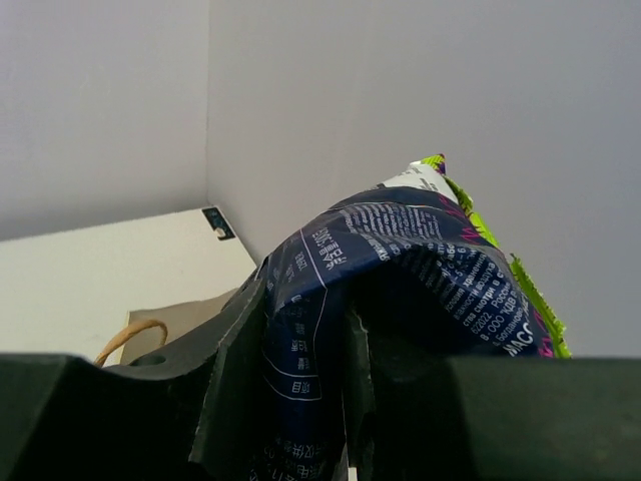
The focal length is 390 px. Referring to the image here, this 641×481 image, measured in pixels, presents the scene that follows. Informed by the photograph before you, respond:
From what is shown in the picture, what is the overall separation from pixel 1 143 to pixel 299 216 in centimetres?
49.2

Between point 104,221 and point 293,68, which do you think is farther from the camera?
point 104,221

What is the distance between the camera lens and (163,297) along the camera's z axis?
64.3cm

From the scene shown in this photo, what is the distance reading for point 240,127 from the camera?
2.215ft

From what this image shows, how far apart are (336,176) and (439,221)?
39.3 cm

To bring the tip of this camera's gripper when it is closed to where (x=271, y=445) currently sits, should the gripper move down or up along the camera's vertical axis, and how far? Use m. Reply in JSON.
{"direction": "down", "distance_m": 0.033}

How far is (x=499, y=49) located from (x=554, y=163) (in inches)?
3.74

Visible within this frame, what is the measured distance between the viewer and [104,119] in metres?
0.675

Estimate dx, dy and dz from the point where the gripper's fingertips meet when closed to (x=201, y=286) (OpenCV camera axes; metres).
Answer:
(-0.200, 0.052, 0.528)

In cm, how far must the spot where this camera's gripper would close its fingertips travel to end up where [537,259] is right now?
22.0

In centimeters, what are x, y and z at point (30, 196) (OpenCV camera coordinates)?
(-51.5, -8.8, 68.7)

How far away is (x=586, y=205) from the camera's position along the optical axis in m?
0.257

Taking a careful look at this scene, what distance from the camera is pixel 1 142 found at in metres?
0.615

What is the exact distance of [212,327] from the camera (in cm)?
9.9

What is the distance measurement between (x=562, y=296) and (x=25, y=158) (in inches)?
30.78

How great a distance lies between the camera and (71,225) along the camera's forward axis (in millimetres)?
760

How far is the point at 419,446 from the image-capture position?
0.030m

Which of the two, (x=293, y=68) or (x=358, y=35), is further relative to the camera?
(x=293, y=68)

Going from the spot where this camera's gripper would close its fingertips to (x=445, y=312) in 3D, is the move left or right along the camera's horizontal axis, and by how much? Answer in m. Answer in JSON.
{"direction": "right", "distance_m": 0.038}

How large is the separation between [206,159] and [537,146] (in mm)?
698

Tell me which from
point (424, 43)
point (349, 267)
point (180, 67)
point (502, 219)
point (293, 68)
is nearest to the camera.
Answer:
point (349, 267)

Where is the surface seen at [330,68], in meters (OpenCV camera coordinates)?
(0.011, -0.205, 0.450)

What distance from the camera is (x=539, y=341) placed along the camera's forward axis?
94 millimetres

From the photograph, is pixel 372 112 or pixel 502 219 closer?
pixel 502 219

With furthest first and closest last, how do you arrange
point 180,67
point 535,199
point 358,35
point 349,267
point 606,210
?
point 180,67
point 358,35
point 535,199
point 606,210
point 349,267

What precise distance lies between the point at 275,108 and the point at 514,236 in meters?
0.390

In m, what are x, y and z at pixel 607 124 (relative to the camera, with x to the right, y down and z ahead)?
(0.178, -0.076, 0.241)
